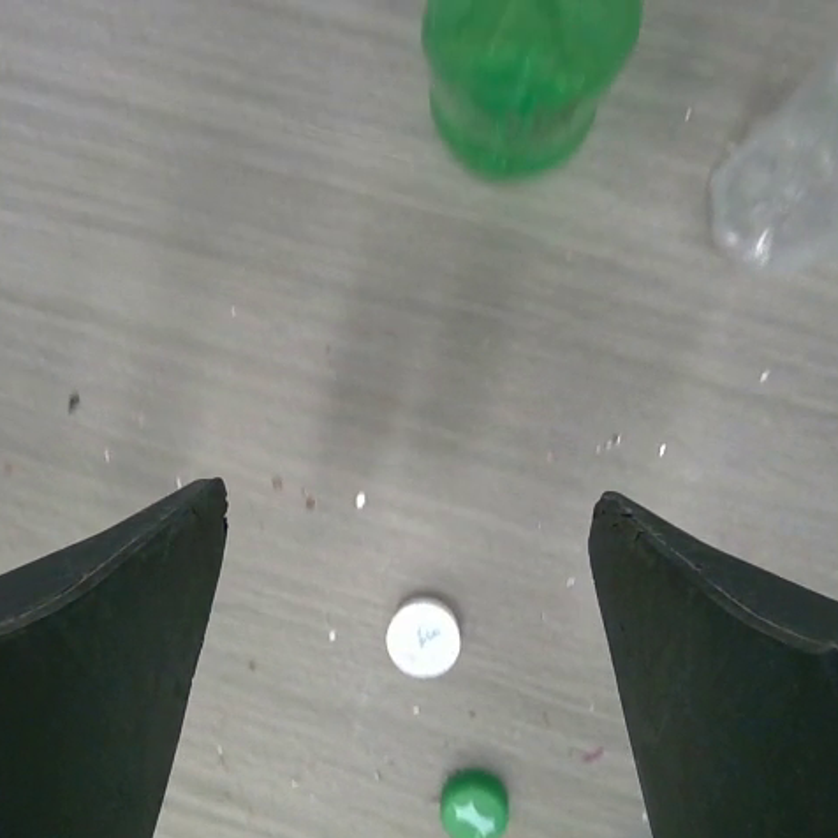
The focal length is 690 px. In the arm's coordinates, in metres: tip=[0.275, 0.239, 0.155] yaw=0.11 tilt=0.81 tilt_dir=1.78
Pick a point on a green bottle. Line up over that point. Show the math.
Green bottle: pixel (521, 69)
Where the gripper would land: (445, 442)
Offset right in the picture ≈ 0.026 m
Offset up in the picture ≈ 0.104 m
Picture right, in the arm's axes = (cos(yaw), sin(yaw)) = (cos(0.11), sin(0.11)) = (0.994, 0.110)
Picture up, in the arm's axes = (-sin(yaw), cos(yaw)) = (-0.110, 0.994)
Move = offset right × picture right + offset up × picture up = 0.026 × (0.994, 0.110) + 0.104 × (-0.110, 0.994) = (0.014, 0.106) m
New position = tip + move = (0.275, 0.239) + (0.014, 0.106) = (0.289, 0.345) m
Length of the move = √(0.014² + 0.106²) = 0.107 m
Lined up before the move (within 0.02 m)? 0.107 ≥ 0.02, so no
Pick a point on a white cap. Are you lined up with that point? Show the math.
White cap: pixel (423, 634)
Where the gripper would land: (445, 442)
Offset right in the picture ≈ -0.008 m
Offset up in the picture ≈ -0.081 m
Picture right, in the arm's axes = (cos(yaw), sin(yaw)) = (cos(0.11), sin(0.11)) = (0.994, 0.110)
Picture up, in the arm's axes = (-sin(yaw), cos(yaw)) = (-0.110, 0.994)
Move = offset right × picture right + offset up × picture up = -0.008 × (0.994, 0.110) + (-0.081) × (-0.110, 0.994) = (0.001, -0.081) m
New position = tip + move = (0.275, 0.239) + (0.001, -0.081) = (0.276, 0.158) m
Length of the move = √(0.001² + (-0.081)²) = 0.081 m
Lined up (within 0.02 m)? 0.081 ≥ 0.02, so no
